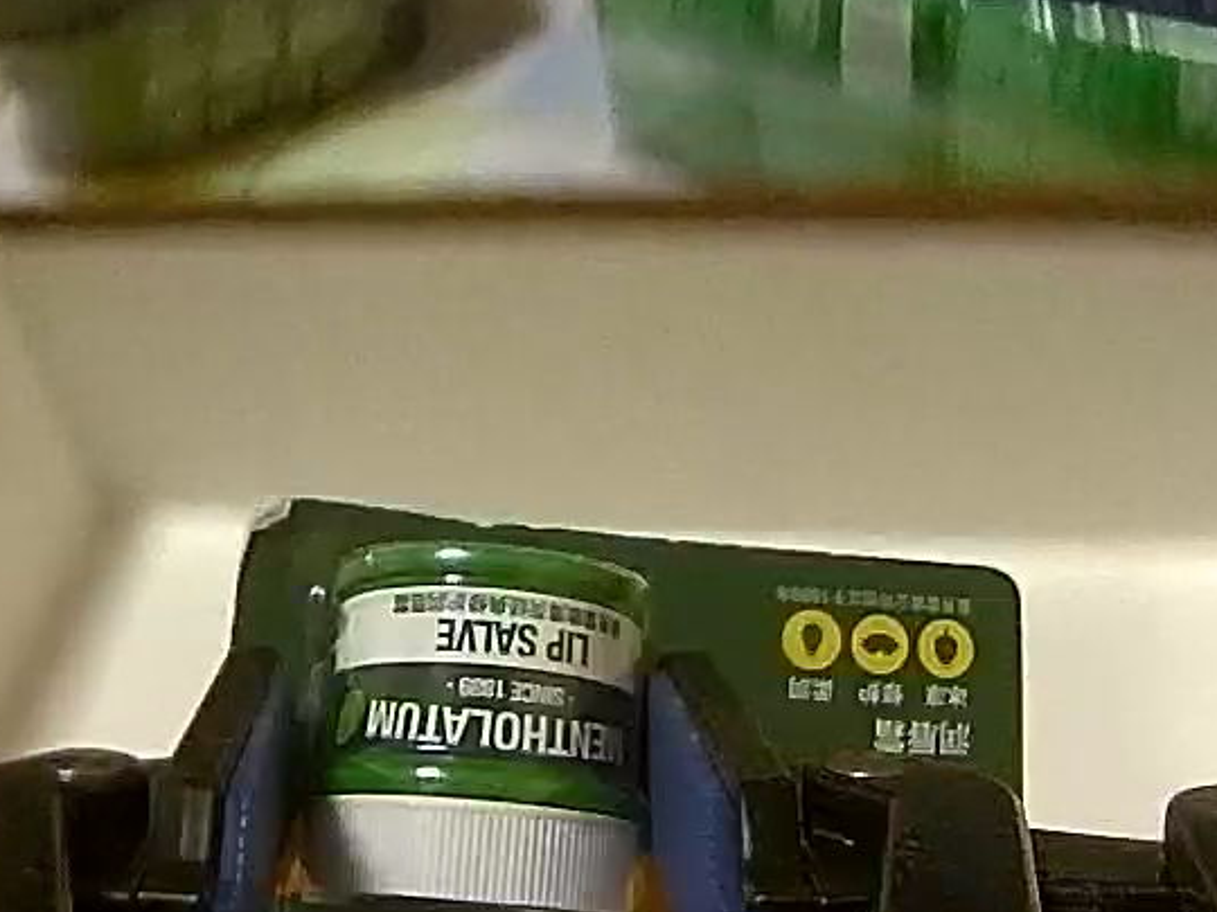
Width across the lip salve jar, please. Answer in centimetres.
2.4 centimeters

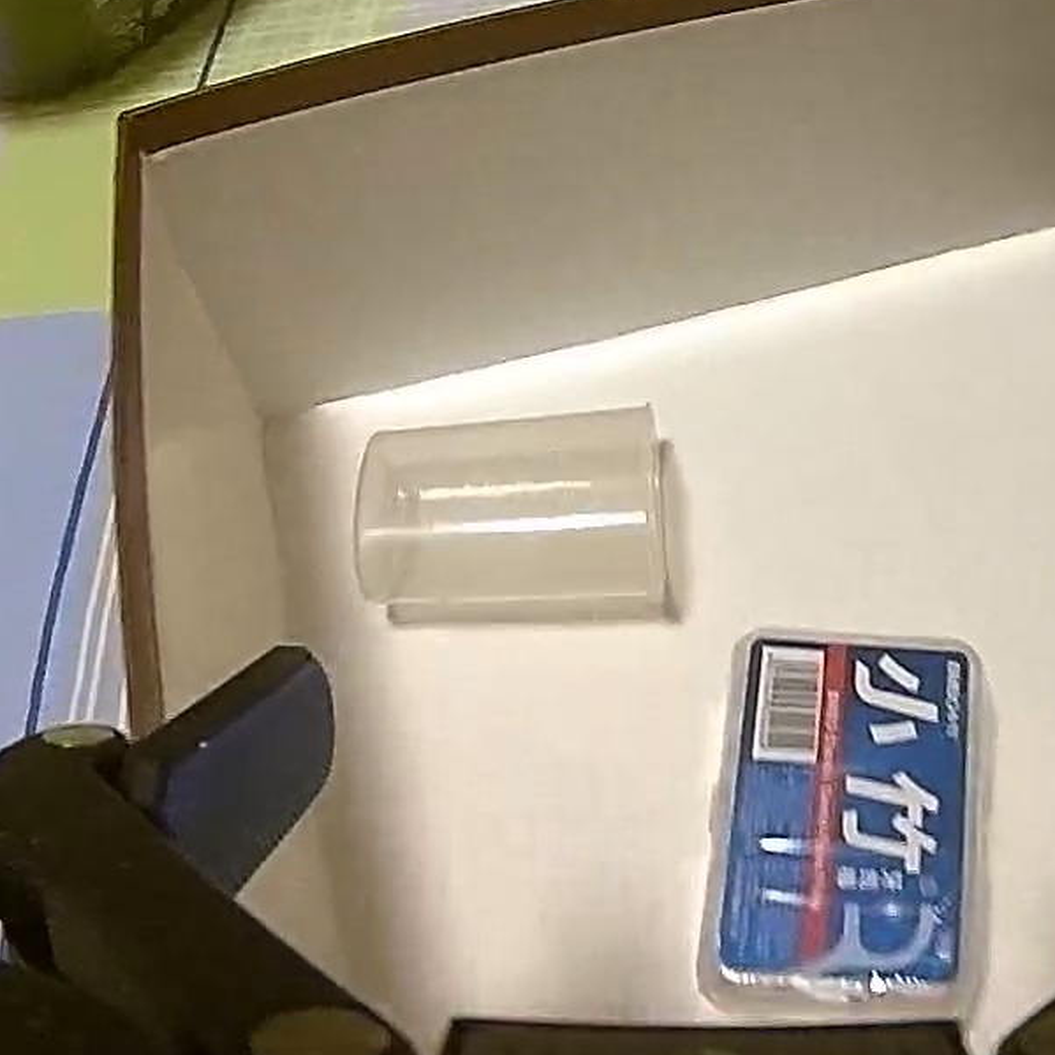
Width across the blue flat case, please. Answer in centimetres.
5.1 centimeters

